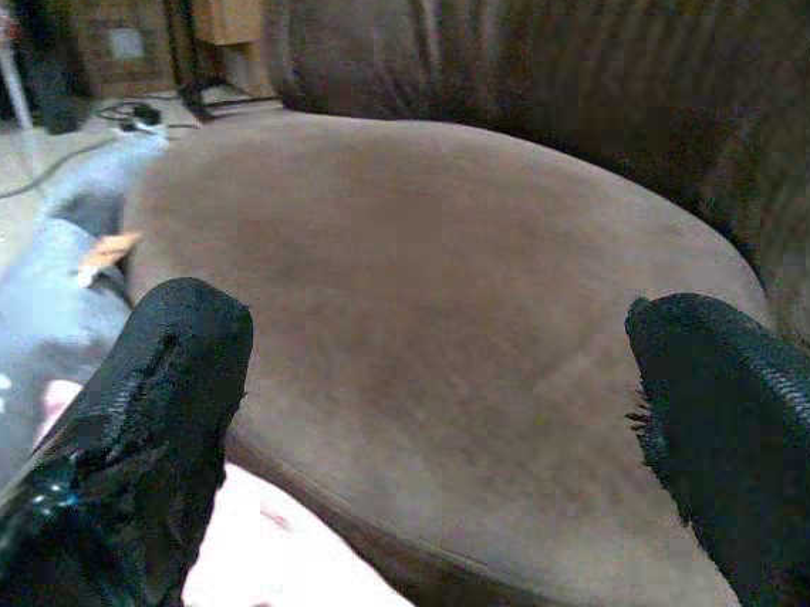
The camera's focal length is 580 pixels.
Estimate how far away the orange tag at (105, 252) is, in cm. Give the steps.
Real span ≈ 5.7 cm
Endpoints: (78, 276), (130, 232)
Apparent span = √((130 - 78)² + (276 - 232)²) = 68 px
Depth = focal length × real span / apparent span = 580 × 5.7 / 68 = 48.6 cm
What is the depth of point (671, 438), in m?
0.091
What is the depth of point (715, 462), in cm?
7.9
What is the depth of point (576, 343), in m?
0.364
